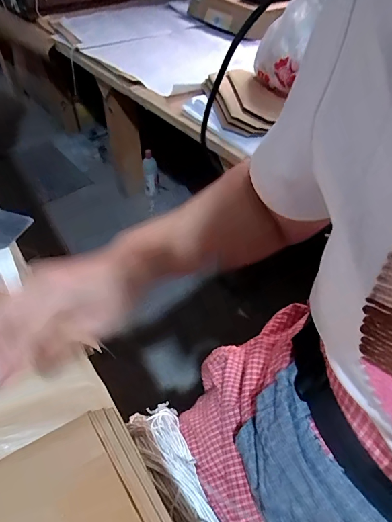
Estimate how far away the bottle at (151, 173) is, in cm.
156.2
